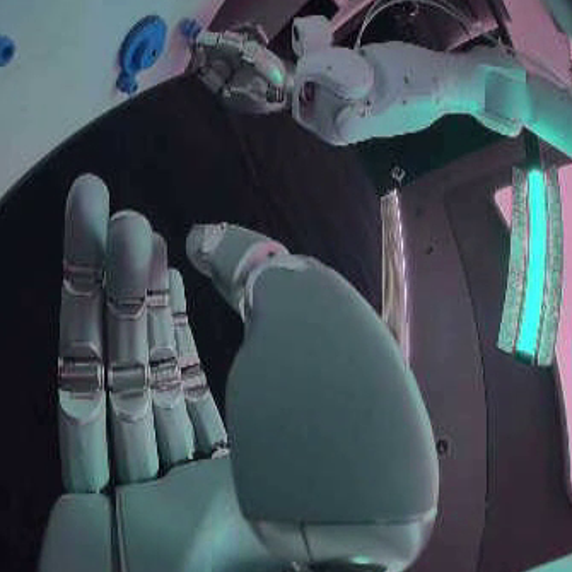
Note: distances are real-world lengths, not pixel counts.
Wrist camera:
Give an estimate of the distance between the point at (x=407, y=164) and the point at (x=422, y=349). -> about 1.84 metres
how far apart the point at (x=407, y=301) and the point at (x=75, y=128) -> about 2.27 metres
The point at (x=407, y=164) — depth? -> about 2.57 metres
